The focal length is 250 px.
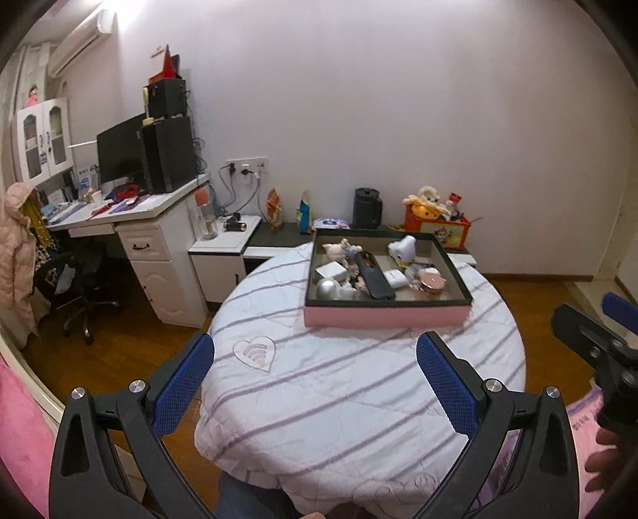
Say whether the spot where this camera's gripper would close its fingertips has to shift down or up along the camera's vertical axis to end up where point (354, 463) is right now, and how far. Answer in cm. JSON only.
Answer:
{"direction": "down", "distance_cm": 18.9}

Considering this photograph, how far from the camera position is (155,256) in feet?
3.200

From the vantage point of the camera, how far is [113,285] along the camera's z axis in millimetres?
1536

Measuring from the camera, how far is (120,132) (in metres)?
0.980

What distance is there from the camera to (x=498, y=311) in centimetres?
37.5

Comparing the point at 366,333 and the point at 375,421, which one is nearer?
the point at 375,421

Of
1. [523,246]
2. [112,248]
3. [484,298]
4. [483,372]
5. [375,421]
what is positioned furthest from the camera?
[112,248]

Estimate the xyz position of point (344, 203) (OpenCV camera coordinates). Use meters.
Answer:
(0.176, -0.330, 1.339)

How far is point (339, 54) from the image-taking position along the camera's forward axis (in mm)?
886

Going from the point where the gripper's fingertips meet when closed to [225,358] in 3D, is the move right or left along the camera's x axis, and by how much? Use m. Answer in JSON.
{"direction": "left", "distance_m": 0.130}

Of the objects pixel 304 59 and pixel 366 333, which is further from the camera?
pixel 304 59

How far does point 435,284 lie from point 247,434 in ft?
1.191

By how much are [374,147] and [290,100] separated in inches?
19.70

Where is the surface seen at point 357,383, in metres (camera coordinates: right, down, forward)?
(0.060, 0.161, 0.296)

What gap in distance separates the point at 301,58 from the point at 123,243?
1274mm

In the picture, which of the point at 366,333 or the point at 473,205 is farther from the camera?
the point at 473,205

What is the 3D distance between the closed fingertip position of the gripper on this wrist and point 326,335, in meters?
0.250

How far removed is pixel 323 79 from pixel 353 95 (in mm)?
171

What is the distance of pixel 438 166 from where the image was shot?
45.56 inches

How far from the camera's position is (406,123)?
105.7 centimetres

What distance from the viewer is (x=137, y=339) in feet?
3.808

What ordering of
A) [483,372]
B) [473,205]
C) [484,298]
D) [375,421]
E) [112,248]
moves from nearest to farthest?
[375,421], [483,372], [484,298], [473,205], [112,248]

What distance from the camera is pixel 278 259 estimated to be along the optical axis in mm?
547

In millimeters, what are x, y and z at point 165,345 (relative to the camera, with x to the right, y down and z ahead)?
(-830, 468, 1149)

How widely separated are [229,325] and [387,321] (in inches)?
10.10

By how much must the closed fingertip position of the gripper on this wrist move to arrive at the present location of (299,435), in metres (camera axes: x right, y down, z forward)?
(-0.016, 0.168, 0.107)

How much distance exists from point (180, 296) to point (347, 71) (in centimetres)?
142.3
